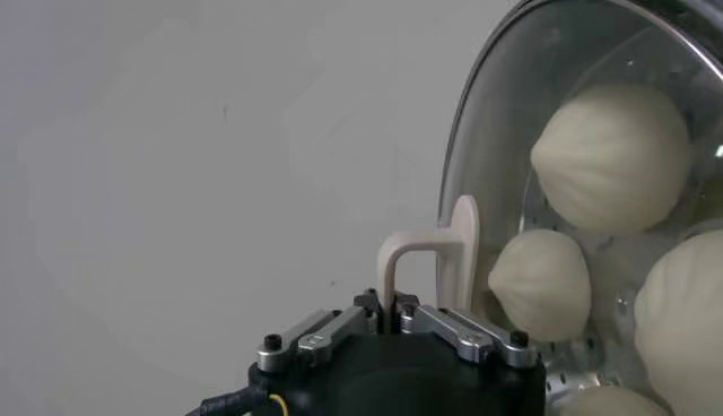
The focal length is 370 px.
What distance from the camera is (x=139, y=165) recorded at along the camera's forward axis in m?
0.466

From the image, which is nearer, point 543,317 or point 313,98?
point 543,317

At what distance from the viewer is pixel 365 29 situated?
0.452 m

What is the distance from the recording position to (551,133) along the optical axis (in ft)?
0.673

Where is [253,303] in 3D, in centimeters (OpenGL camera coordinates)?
(-14.7, -12.1, -48.8)

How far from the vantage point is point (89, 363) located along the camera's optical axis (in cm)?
48.5

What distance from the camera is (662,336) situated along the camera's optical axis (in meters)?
0.122

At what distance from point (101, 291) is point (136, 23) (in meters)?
0.340

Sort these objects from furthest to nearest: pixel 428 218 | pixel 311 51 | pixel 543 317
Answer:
pixel 428 218 > pixel 311 51 > pixel 543 317

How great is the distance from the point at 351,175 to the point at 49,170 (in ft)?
1.248

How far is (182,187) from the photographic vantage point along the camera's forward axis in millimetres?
472

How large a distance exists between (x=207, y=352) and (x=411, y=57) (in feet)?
1.516

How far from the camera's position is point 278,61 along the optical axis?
45.7 cm

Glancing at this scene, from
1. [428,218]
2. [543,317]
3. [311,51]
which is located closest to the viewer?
[543,317]

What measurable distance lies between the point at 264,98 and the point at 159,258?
24.6 cm

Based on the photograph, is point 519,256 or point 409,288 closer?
point 519,256

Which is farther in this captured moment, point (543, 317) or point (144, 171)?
point (144, 171)

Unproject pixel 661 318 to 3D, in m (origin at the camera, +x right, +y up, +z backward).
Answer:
(0.100, -0.036, -0.123)

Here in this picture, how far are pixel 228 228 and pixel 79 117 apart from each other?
227mm

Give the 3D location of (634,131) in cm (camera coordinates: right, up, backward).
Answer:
(12.5, 3.7, -17.0)

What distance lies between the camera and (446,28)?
455 mm

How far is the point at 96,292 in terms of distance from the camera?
0.479 metres

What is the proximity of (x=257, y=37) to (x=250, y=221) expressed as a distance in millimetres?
227
